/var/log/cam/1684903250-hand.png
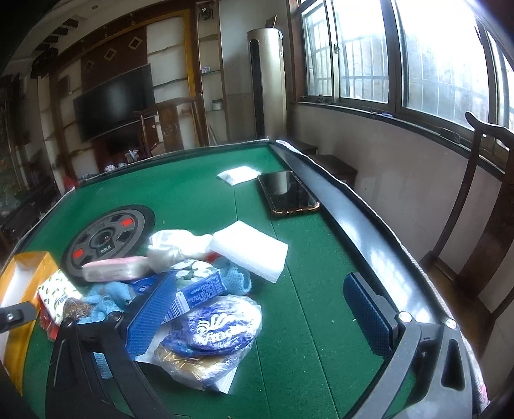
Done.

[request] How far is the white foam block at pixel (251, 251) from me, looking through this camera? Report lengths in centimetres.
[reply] Roughly 17.3 centimetres.
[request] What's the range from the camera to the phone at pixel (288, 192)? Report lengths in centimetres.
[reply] Roughly 34.5 centimetres.
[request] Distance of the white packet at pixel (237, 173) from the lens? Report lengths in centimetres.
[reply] Roughly 44.6 centimetres.
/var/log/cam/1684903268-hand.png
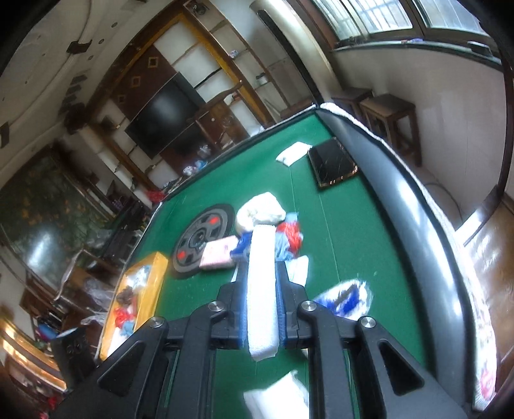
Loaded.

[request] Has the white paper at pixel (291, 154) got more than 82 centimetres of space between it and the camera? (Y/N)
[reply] N.
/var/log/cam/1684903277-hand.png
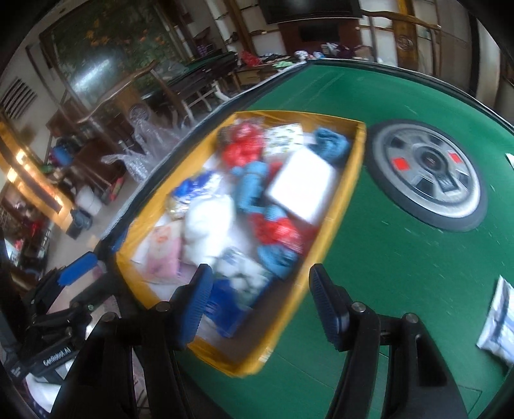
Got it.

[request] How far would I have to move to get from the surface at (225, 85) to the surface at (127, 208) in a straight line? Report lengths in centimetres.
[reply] Roughly 246.3 centimetres.
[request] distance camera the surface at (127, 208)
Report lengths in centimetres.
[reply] Roughly 30.9 centimetres.
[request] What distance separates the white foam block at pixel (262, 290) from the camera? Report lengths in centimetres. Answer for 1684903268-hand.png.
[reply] Roughly 8.7 centimetres.
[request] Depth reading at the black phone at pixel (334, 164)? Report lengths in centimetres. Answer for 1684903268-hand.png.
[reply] Roughly 34.5 centimetres.
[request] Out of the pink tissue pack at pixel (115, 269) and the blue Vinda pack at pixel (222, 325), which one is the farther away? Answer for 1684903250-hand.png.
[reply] The pink tissue pack.
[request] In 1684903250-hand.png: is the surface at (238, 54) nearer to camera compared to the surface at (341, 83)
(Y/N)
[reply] N.
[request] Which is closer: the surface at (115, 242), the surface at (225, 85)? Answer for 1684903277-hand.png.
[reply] The surface at (115, 242).
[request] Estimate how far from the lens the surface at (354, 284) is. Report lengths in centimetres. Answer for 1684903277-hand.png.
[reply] Roughly 15.0 centimetres.
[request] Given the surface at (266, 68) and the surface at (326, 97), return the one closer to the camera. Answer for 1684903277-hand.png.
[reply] The surface at (326, 97).
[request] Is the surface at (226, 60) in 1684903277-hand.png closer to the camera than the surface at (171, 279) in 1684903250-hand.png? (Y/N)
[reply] N.
